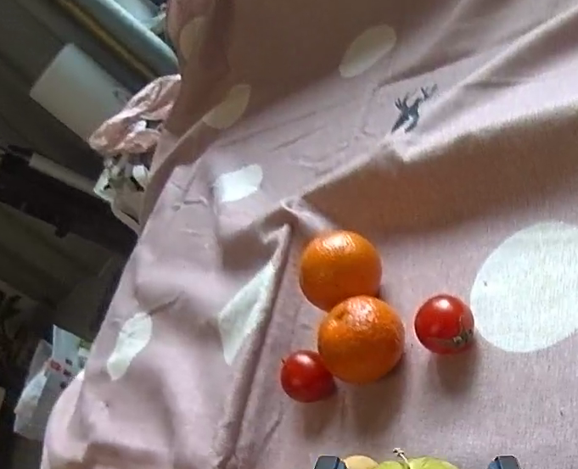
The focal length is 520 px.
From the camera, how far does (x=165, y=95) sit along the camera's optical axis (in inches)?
31.61

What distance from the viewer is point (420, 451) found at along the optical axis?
0.698 ft

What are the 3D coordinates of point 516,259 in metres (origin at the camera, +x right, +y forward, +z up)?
(0.111, 0.240, -0.010)

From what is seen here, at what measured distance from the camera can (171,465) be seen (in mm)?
334

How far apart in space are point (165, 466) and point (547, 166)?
12.33 inches

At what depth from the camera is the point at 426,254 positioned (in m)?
0.286

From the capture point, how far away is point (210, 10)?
628 mm

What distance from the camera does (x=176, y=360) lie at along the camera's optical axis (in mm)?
394

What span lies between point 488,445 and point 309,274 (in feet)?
0.441

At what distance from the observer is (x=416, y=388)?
236 millimetres

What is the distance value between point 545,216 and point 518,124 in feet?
0.171

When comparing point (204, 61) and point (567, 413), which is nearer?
point (567, 413)

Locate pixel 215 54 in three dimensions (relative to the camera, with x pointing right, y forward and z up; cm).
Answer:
(-10.3, 65.0, 23.3)

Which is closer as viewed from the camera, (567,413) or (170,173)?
(567,413)

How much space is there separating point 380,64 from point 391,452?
36.1 cm

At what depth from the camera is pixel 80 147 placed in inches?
54.73

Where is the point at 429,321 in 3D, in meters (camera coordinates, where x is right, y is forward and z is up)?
(0.063, 0.228, -0.039)

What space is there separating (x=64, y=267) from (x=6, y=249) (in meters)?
0.295

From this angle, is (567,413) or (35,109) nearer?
(567,413)

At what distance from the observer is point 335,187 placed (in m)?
0.339

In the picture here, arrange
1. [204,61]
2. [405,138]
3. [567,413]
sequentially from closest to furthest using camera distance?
[567,413]
[405,138]
[204,61]

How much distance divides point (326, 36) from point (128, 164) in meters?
0.371

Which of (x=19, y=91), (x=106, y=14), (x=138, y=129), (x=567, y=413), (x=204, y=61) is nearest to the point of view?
(x=567, y=413)
